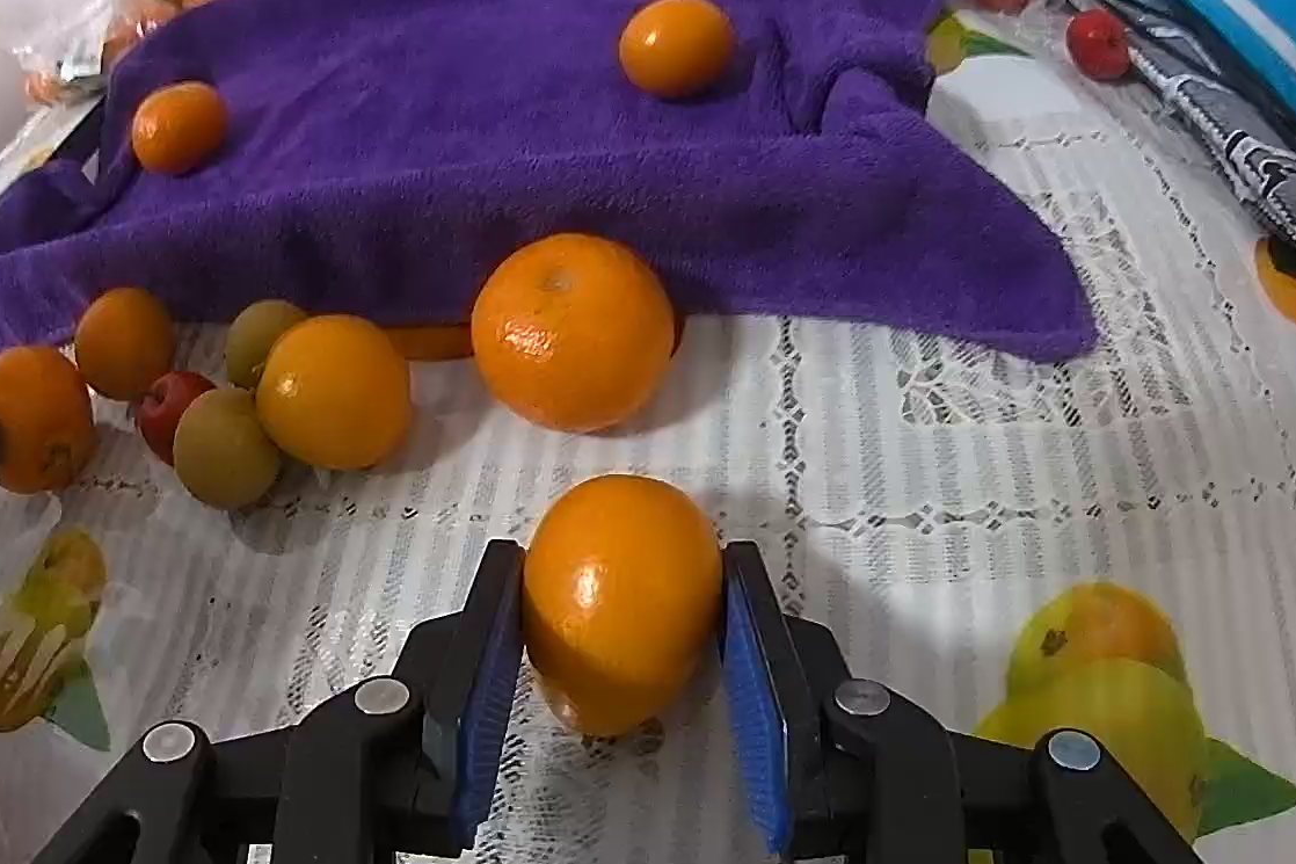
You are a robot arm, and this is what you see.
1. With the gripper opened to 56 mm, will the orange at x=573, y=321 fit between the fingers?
Yes
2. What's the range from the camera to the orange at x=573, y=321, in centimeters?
13
